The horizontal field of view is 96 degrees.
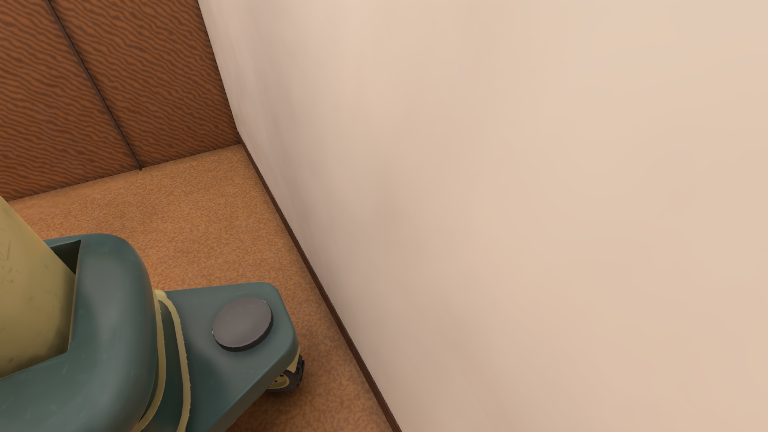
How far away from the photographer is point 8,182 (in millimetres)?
1211

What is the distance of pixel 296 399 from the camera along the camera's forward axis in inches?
29.57

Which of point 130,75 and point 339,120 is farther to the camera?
point 130,75

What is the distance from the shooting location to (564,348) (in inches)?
7.75

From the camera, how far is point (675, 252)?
0.422ft

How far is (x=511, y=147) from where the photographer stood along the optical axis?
181 millimetres

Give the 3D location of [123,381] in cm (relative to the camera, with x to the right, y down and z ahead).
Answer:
(-25.9, 16.4, 34.4)

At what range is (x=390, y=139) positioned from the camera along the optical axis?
0.296 meters

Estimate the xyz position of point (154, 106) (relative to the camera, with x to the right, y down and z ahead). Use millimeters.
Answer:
(-861, -411, 1299)

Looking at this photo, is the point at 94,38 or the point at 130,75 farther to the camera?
the point at 130,75

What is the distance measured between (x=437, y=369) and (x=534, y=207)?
0.869ft

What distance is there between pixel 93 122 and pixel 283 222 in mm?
792

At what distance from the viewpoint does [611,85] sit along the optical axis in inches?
5.07

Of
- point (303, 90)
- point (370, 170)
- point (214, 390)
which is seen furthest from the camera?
point (214, 390)

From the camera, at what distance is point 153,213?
3.939 feet

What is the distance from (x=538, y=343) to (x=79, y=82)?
1.542m

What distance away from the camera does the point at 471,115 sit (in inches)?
7.84

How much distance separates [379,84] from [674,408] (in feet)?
0.867

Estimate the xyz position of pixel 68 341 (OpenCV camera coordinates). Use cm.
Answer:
(-35.9, 14.3, 39.4)

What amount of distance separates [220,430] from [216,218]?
807 mm

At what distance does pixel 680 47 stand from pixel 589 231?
7.8cm

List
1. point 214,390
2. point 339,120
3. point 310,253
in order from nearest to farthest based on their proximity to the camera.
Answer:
1. point 339,120
2. point 214,390
3. point 310,253
